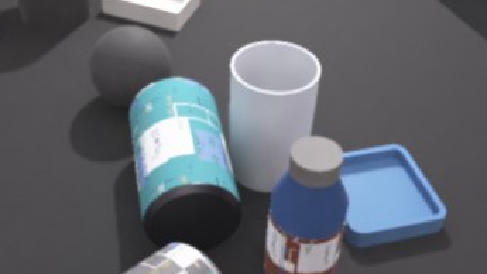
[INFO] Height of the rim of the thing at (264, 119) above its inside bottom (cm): 8.6
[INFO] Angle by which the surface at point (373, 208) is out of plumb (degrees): 90
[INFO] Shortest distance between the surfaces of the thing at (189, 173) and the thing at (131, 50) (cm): 2.5
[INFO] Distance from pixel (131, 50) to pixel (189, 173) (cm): 15.1
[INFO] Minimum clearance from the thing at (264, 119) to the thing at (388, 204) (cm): 0.9
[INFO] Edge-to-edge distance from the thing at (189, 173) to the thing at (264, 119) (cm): 0.5
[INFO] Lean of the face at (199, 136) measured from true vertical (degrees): 70
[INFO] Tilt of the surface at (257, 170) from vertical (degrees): 2
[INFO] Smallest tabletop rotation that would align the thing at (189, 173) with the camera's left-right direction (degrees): 80
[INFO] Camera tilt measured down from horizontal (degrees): 40
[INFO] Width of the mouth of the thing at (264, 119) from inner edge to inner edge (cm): 5.9
